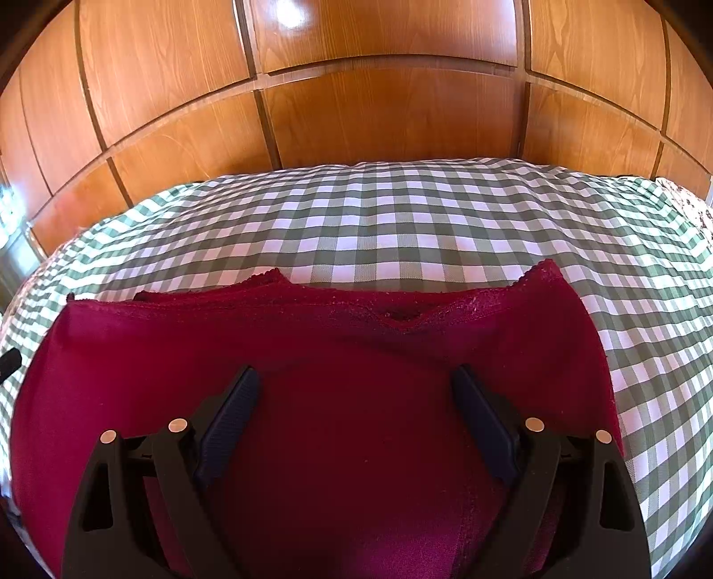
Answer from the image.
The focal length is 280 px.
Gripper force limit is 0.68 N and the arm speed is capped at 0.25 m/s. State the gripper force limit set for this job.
0.68 N
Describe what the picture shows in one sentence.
A black two-fingered gripper is over a crumpled dark red cloth lying on a green-and-white checked cover, with glossy wooden panels behind.
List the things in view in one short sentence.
A dark red cloth, a checked cover, a wooden panelled surface and two black gripper fingers are in view.
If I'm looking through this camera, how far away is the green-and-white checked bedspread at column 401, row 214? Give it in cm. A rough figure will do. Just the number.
21
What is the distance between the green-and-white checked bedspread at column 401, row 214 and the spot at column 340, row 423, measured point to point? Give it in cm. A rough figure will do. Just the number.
17
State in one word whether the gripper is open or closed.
Open
